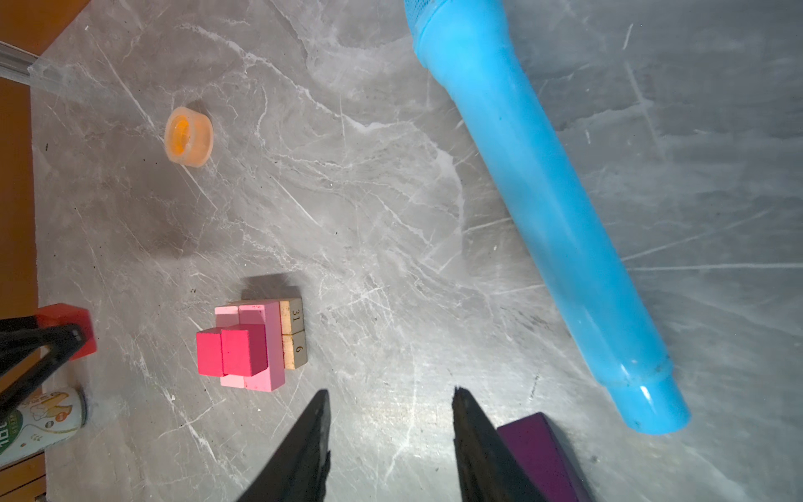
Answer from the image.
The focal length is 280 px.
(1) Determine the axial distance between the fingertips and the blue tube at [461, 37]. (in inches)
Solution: 3.9 inches
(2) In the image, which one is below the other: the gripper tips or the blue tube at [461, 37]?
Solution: the gripper tips
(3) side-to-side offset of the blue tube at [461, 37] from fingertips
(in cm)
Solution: 3.5 centimetres right
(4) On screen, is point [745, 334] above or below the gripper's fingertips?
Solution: above
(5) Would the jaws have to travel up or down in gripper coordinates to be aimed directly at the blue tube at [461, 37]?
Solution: up
